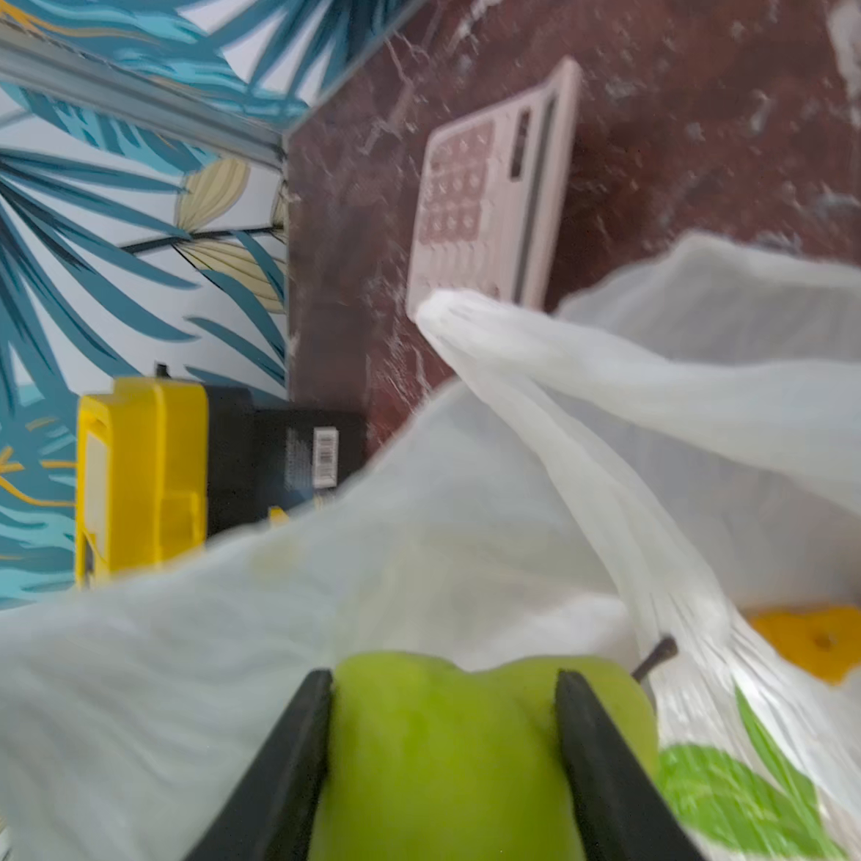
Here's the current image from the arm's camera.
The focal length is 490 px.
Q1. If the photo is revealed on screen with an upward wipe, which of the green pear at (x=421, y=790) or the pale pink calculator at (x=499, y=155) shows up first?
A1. the green pear

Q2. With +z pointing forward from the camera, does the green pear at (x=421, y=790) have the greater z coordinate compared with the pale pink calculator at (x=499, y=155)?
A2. no

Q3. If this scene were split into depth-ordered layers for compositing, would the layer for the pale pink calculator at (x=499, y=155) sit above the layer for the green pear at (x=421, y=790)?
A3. no

